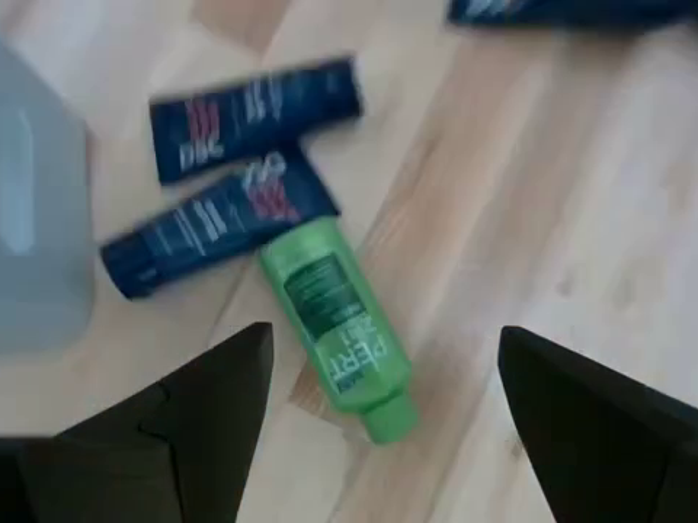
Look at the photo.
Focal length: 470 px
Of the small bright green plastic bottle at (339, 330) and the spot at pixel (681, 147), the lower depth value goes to the small bright green plastic bottle at (339, 330).
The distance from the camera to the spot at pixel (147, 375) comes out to 21.5 cm.
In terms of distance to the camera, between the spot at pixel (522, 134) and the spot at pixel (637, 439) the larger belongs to the spot at pixel (522, 134).
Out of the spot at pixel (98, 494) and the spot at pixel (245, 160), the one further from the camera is the spot at pixel (245, 160).
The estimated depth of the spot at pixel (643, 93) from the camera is 23.4 cm.
